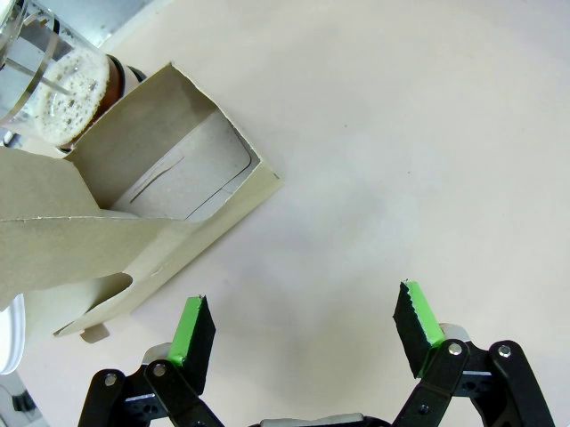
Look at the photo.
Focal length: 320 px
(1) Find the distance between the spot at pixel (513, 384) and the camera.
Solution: 2.7 inches
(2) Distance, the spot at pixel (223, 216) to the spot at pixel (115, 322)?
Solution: 6.4 inches
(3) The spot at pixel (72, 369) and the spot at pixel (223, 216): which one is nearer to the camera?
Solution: the spot at pixel (223, 216)
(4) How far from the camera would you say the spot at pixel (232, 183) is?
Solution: 9.8 inches
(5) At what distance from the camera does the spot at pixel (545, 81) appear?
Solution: 8.3 inches
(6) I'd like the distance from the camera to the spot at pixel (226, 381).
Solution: 9.5 inches
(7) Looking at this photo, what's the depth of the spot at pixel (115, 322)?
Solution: 10.2 inches
